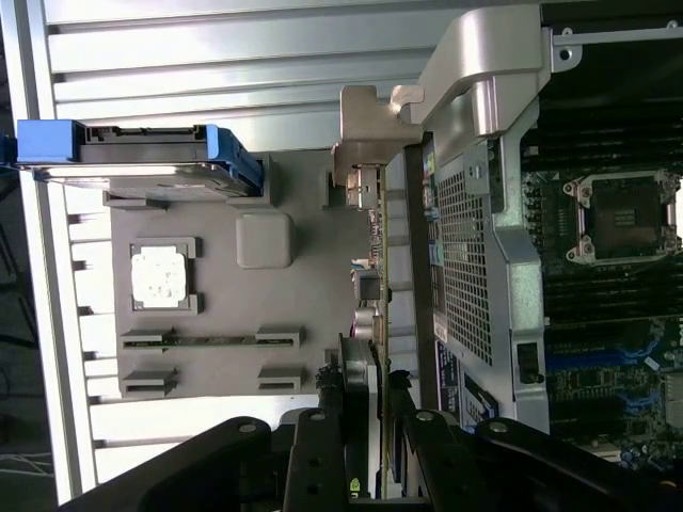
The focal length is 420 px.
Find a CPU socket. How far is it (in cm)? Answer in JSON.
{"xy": [624, 208], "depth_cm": 34.7}
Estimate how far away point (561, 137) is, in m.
0.34
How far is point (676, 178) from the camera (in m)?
0.34
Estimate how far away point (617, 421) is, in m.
0.36
